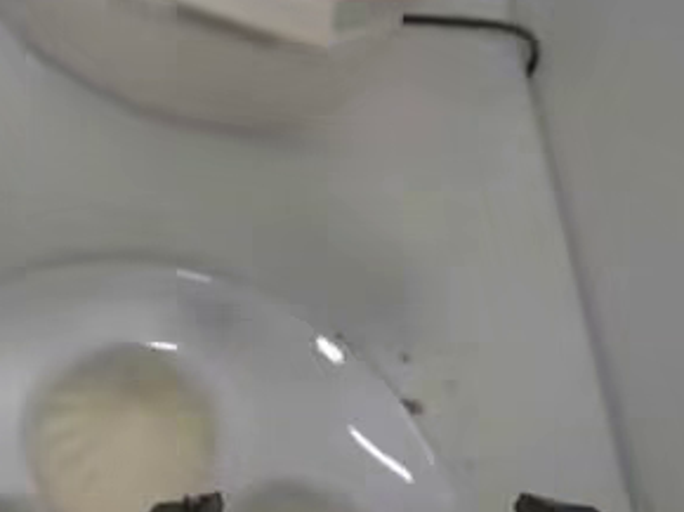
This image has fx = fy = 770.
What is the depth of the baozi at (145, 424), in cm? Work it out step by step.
Physical span: about 8.7 cm
Edge pixels: (33, 481), (209, 393)
Apparent span = sqrt((209 - 33)^2 + (481 - 393)^2) = 197 px
Depth = focal length * physical span / apparent span = 770 * 8.7 / 197 = 34.0 cm
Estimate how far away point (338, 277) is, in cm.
43.5
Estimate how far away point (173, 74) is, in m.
0.404
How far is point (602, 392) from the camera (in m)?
0.483
